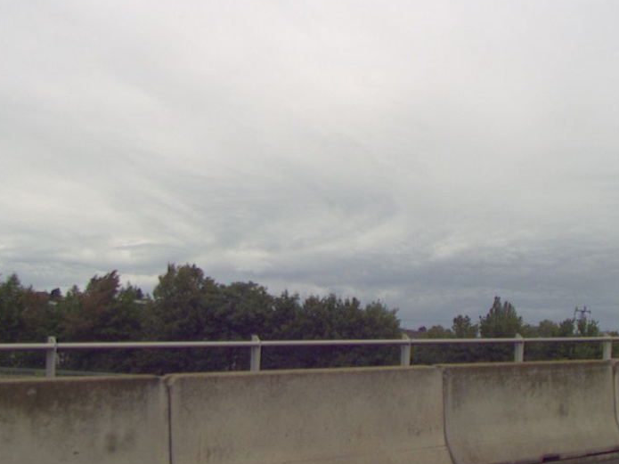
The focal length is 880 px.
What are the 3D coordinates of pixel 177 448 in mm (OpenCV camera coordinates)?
(-1017, 1589, 6646)

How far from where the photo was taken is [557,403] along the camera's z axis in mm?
9610

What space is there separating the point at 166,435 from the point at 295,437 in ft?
3.95

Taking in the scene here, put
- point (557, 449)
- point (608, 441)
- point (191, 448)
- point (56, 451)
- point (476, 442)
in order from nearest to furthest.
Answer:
point (56, 451) → point (191, 448) → point (476, 442) → point (557, 449) → point (608, 441)

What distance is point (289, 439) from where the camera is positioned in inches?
288

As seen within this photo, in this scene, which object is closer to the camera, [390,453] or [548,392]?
[390,453]

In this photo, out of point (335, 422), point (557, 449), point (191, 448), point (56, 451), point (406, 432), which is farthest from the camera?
point (557, 449)

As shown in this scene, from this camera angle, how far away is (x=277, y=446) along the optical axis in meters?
7.20

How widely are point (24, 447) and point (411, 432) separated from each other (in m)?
3.66

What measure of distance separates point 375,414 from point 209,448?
69.1 inches

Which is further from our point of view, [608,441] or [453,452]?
[608,441]

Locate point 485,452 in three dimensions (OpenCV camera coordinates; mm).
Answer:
(1736, 2083, 8621)

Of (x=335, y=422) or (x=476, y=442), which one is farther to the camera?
(x=476, y=442)

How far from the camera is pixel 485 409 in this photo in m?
8.85

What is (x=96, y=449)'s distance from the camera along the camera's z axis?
20.5 ft

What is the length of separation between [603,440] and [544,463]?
3.79 ft

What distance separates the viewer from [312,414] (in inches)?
295

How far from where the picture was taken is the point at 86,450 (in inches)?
244

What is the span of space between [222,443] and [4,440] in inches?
68.7

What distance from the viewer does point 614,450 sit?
9.96m

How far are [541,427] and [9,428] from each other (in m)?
5.77

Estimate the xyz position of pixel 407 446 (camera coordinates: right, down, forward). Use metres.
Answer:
(0.90, 1.90, 8.05)

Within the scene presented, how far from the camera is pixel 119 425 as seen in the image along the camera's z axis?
6.39m
